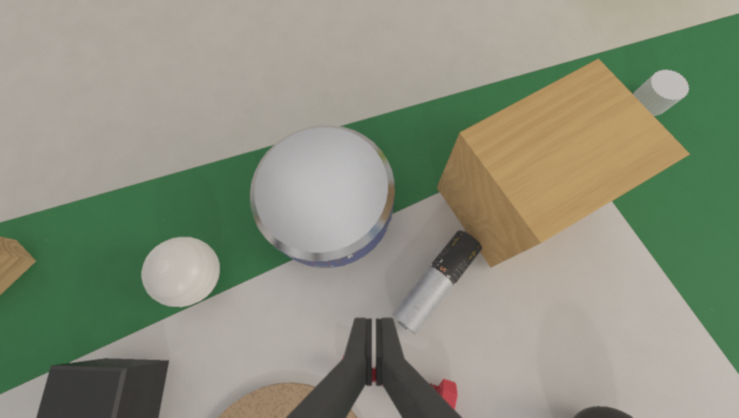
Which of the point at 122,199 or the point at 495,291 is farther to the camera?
the point at 122,199

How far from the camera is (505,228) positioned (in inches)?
6.80

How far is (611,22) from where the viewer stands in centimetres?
104.0

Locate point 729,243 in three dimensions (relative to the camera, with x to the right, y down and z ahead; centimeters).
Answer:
(22.5, 2.1, 21.8)

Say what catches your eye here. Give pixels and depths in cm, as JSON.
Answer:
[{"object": "block", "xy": [552, 161], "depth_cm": 16.0}, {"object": "cap", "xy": [661, 91], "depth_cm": 23.1}, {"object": "battery", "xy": [437, 281], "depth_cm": 19.8}, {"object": "can", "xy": [323, 196], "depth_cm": 19.9}, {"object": "ball", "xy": [180, 272], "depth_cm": 18.5}]

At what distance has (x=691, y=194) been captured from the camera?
228 mm

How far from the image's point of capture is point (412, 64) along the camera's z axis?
1.02 m

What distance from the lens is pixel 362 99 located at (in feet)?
3.24

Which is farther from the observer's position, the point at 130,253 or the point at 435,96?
the point at 435,96

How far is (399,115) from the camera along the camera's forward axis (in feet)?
0.83

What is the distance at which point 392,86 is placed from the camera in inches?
39.23

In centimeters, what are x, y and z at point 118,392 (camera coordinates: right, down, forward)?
(-12.0, 8.8, 16.8)

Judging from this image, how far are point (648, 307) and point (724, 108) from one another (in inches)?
6.30

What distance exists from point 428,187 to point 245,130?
0.85 meters

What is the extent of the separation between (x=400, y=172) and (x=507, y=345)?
0.12 metres

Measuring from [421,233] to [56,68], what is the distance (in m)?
1.36

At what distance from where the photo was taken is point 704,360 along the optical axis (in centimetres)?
19.8

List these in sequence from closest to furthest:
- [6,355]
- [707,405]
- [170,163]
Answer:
1. [707,405]
2. [6,355]
3. [170,163]
